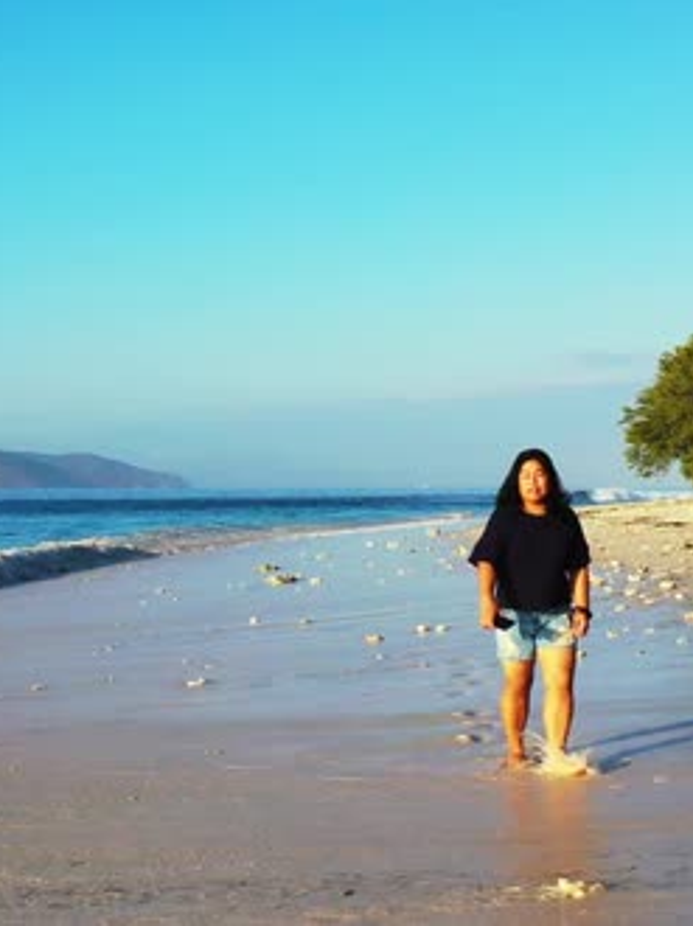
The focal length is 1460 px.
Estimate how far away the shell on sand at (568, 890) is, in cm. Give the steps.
Edge pixels: (542, 887), (603, 891)
True span ~ 22.5 cm
Apparent span = sqrt((603 - 542)**2 + (891 - 887)**2) = 61 px
Distance = focal length * true span / apparent span = 1460 * 22.5 / 61 = 538.5 cm
